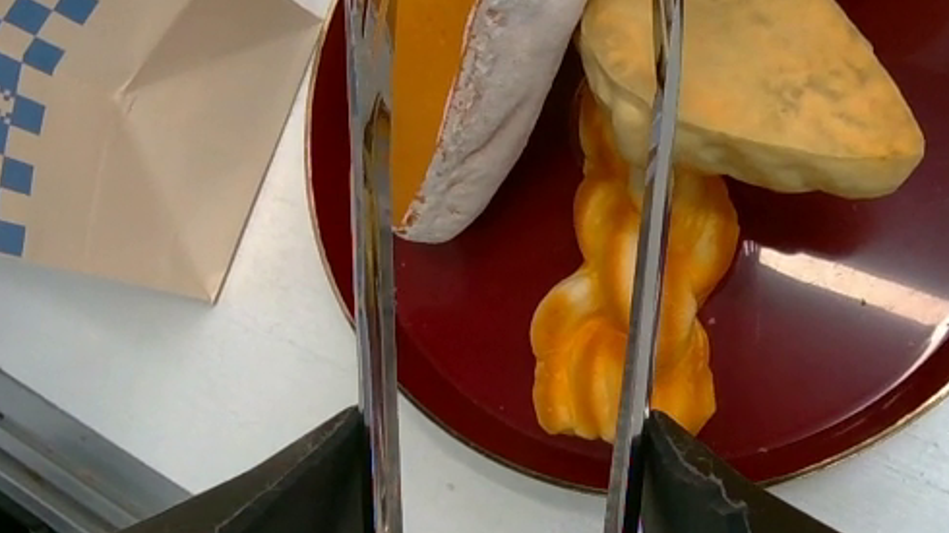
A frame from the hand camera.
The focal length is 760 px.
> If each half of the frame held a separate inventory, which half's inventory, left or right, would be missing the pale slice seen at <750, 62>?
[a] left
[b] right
a
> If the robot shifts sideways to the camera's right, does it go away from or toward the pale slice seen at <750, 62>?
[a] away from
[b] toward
b
